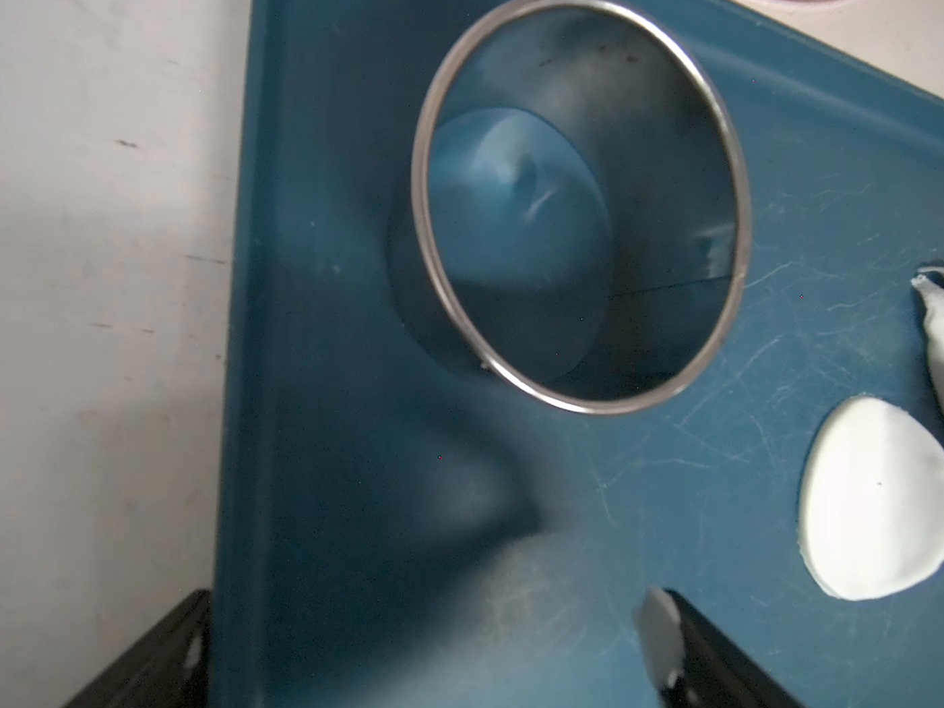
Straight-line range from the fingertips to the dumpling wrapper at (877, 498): 178 mm.
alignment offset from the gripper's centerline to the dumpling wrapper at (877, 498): 163 mm right, then 34 mm down.
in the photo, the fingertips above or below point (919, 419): Below.
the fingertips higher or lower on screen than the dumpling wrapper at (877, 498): Lower.
